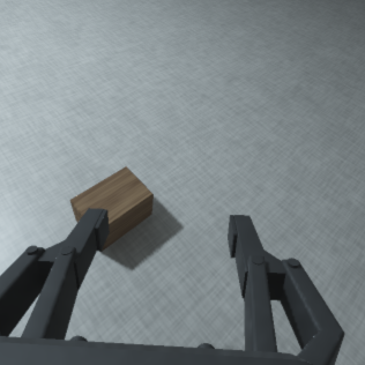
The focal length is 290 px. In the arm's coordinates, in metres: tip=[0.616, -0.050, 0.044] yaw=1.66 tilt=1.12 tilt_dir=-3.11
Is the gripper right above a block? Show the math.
Block: pixel (119, 202)
Where the gripper would land if lowered straight down: (157, 282)
Gap right in the image ≈ -0.038 m
Gap up in the image ≈ 0.048 m
Image right, in the arm's axes = (cos(yaw), sin(yaw)) = (cos(1.66), sin(1.66)) = (-0.089, 0.996)
Image up, in the arm's axes = (-sin(yaw), cos(yaw)) = (-0.996, -0.089)
Move = gap right · image right + gap up · image up = -0.038 · (-0.089, 0.996) + 0.048 · (-0.996, -0.089) = (-0.044, -0.042) m
Target = tip + move = (0.616, -0.050) + (-0.044, -0.042) = (0.572, -0.092) m
Length of the move = √((-0.044)² + (-0.042)²) = 0.061 m
Lined up (within 0.02 m)? 0.061 ≥ 0.02, so no
